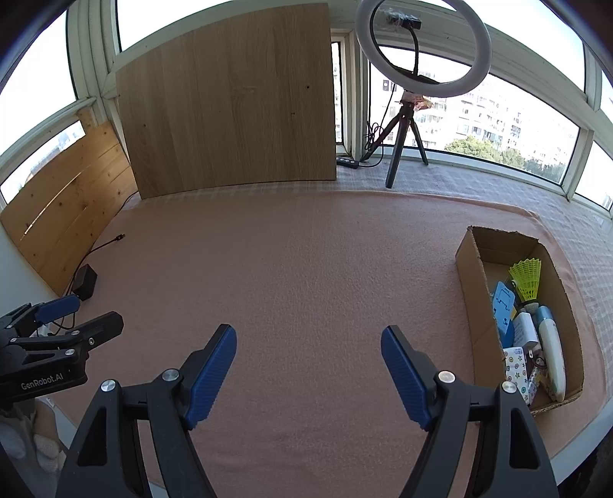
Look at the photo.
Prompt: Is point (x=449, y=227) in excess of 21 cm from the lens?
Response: yes

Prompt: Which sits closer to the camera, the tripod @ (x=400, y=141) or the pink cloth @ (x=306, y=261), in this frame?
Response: the pink cloth

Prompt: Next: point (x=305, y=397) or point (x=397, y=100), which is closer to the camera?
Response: point (x=305, y=397)

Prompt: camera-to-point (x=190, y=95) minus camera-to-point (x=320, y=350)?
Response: ~11.7 cm

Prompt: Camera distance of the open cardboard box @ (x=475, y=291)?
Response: ~24.3 cm

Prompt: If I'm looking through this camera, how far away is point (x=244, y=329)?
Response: ~28.1 cm

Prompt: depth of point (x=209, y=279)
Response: ~33.8 cm

